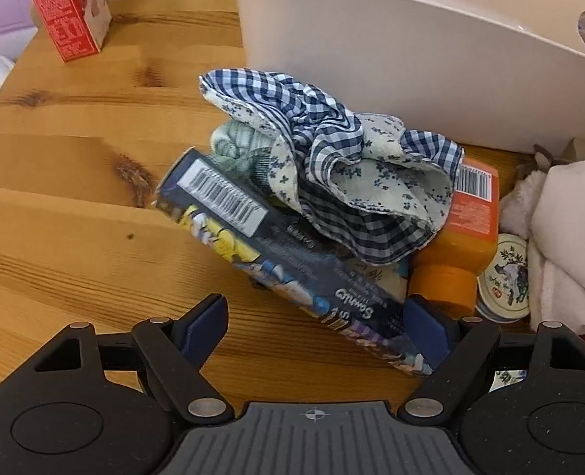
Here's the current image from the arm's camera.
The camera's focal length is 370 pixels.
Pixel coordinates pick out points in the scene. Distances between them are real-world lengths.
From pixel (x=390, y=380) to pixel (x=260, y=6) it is 20.8 cm.
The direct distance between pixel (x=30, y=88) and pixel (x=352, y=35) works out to 29.9 cm.
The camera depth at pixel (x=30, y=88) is 26.1 cm.
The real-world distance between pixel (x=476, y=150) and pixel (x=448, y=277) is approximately 12.1 cm.
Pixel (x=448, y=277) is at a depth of 16.9 cm.
